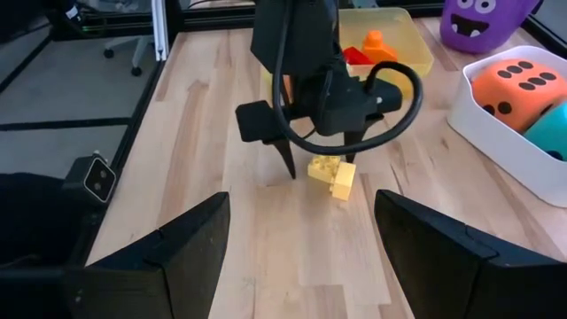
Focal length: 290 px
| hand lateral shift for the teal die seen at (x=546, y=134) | right: 11.2 inches |
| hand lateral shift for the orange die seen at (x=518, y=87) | right: 10.6 inches |
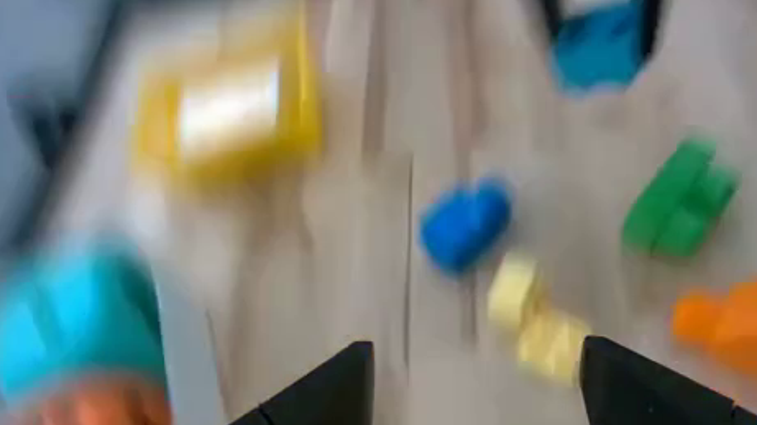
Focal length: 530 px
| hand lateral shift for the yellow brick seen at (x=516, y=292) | right: 1.4 inches |
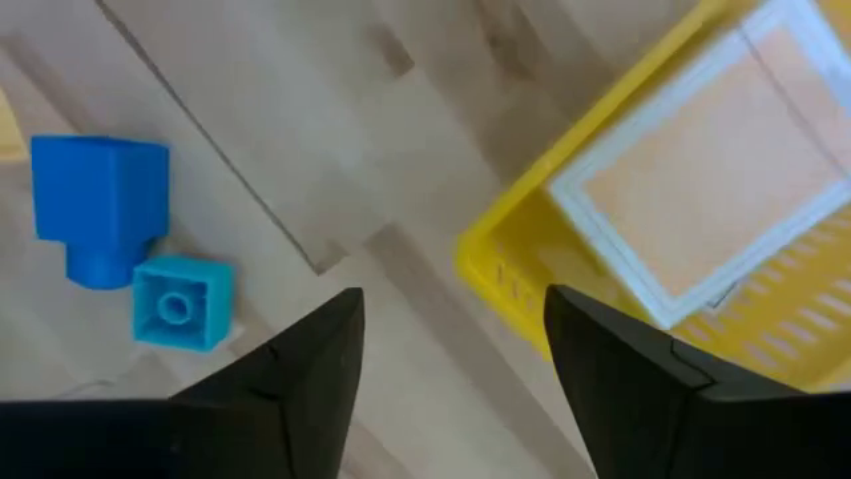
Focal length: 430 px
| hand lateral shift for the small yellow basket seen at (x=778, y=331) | right: 4.4 inches |
